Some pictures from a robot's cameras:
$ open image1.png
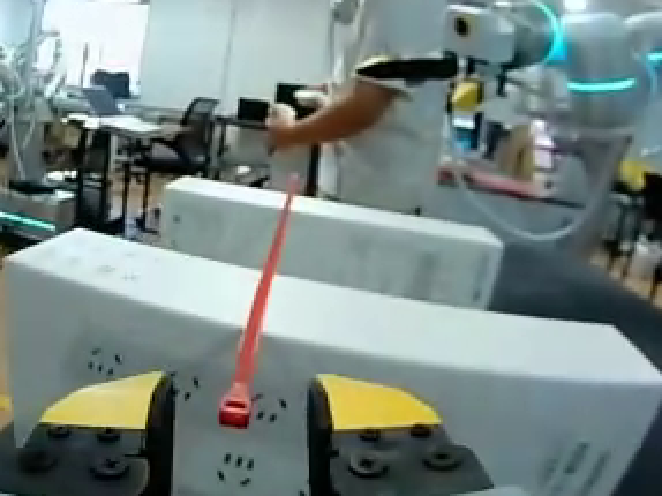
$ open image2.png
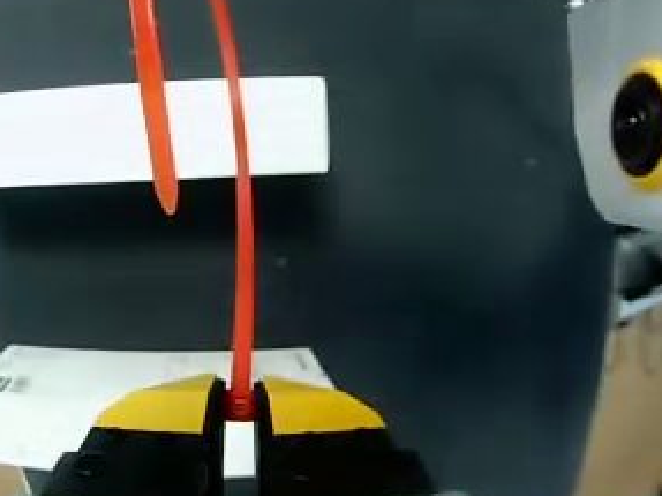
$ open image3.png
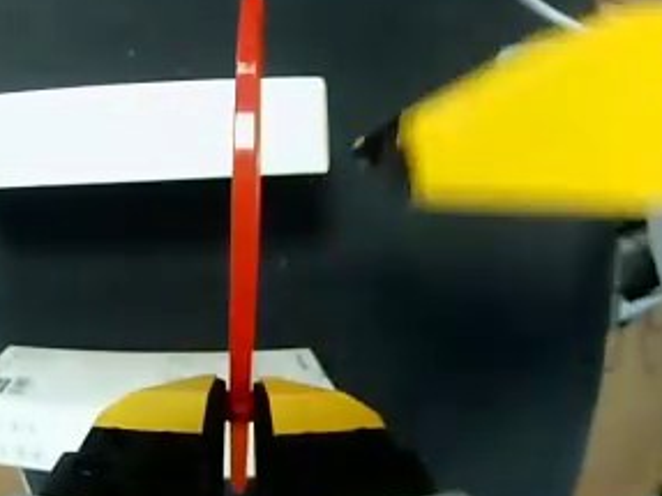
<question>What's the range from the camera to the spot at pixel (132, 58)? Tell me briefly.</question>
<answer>Looks like 0.36m.</answer>
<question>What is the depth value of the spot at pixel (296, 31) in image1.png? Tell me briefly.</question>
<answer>It's 4.81m away.</answer>
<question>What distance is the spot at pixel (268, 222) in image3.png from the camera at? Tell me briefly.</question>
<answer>Maybe 0.42m.</answer>
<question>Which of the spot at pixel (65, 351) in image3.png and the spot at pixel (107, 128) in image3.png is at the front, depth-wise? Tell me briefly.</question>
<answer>I'd say the spot at pixel (107, 128) in image3.png.</answer>
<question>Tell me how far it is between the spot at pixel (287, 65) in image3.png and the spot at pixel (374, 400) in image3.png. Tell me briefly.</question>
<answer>It comes to 0.33m.</answer>
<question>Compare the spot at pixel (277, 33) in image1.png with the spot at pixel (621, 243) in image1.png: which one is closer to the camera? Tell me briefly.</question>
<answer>It looks like the spot at pixel (621, 243) in image1.png is nearer.</answer>
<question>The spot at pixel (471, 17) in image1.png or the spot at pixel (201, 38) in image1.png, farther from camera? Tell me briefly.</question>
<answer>The spot at pixel (201, 38) in image1.png, it's more distant.</answer>
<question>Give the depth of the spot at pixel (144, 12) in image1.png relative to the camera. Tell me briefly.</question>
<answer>Approximately 4.65m.</answer>
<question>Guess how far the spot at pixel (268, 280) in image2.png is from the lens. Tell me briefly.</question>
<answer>About 0.42m from the camera.</answer>
